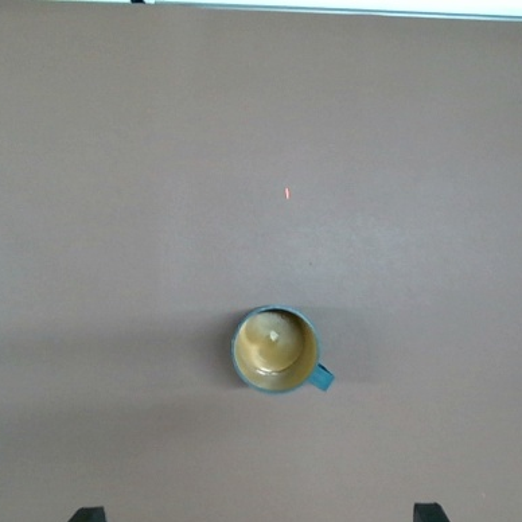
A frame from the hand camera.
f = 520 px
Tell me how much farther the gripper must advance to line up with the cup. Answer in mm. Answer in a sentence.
The approach-axis offset between the TCP and the cup is 410 millimeters.
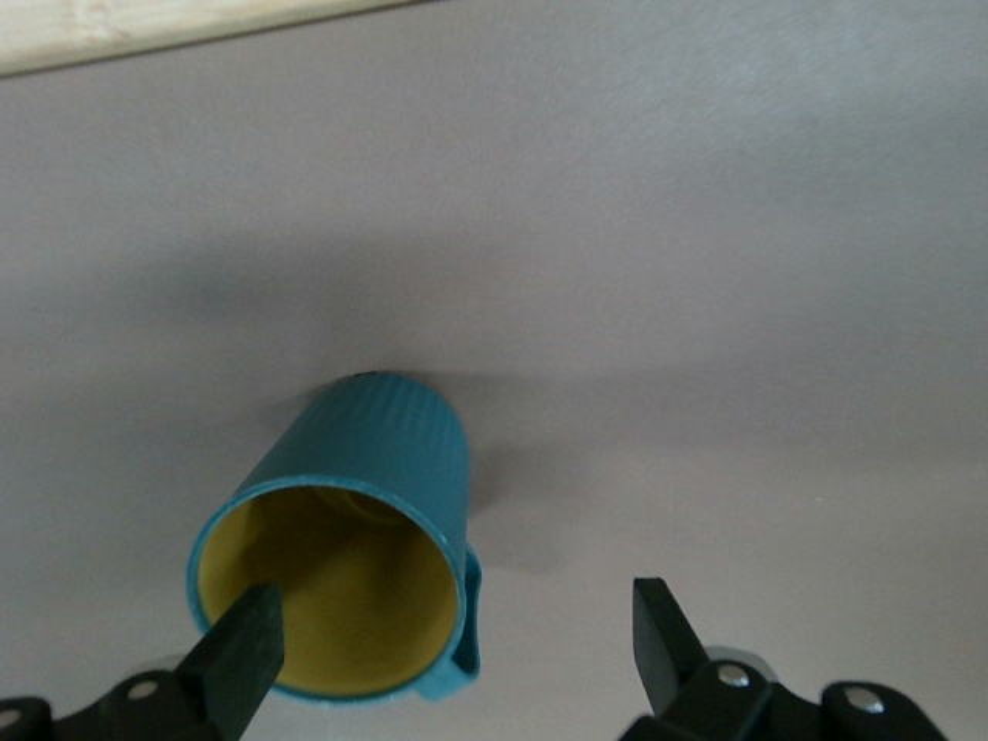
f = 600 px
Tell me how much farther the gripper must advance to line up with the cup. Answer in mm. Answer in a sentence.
The approach-axis offset between the TCP and the cup is 91 millimeters.
